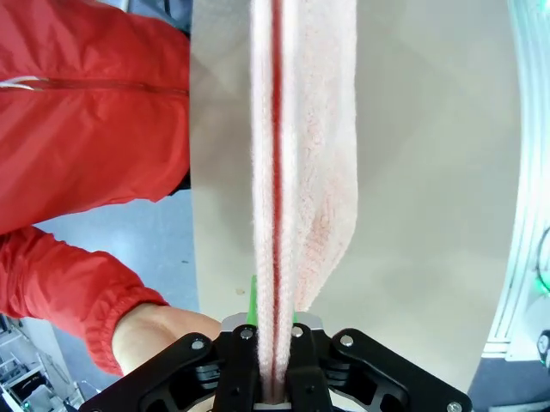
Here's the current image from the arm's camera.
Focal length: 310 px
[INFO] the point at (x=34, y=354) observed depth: 303.3 cm
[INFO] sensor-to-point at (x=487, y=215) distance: 42.5 cm
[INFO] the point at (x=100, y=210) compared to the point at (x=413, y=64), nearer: the point at (x=413, y=64)
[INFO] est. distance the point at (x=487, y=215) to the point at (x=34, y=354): 490.3 cm
